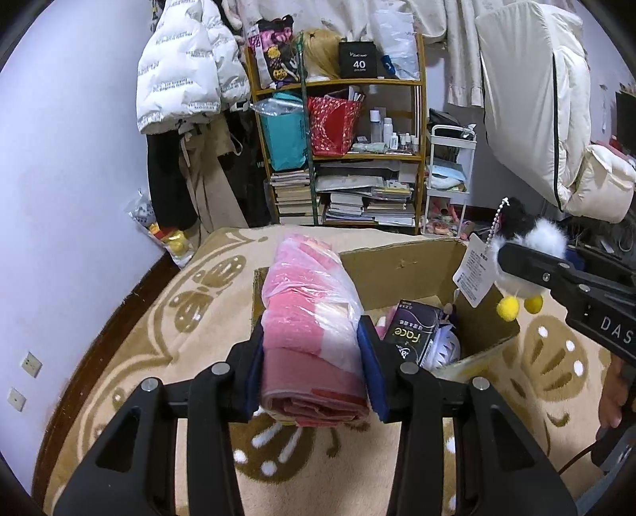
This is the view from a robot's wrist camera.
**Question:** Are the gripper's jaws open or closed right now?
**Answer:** Open, around a pink bundle

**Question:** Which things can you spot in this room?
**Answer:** There is a pink bundle in clear plastic, an open cardboard box, a patterned beige covering, a crowded shelf, a white puffer jacket and a small white cart.

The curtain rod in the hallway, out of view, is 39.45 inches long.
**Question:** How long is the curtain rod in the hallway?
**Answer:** 39.45 inches

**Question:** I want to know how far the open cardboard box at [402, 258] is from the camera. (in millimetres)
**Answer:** 271

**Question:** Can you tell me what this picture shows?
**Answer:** A black gripper reaches around a plastic-wrapped pink bundle in front of an open cardboard box, with a crowded shelf and hanging clothes behind.

